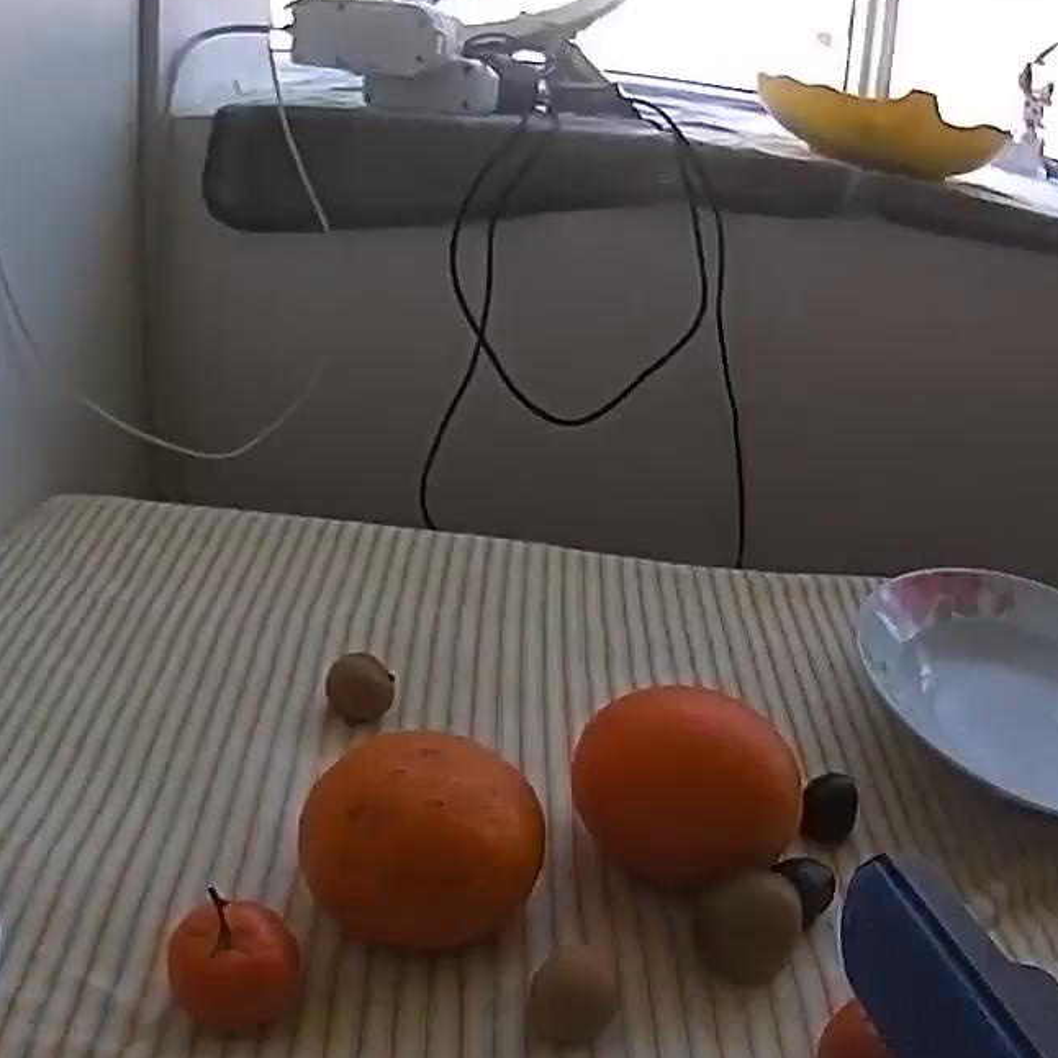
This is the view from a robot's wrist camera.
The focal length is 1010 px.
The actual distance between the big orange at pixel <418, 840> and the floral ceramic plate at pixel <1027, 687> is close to 12.3 in.
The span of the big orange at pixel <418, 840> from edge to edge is 2.8 in.
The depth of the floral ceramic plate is 15.9 in.
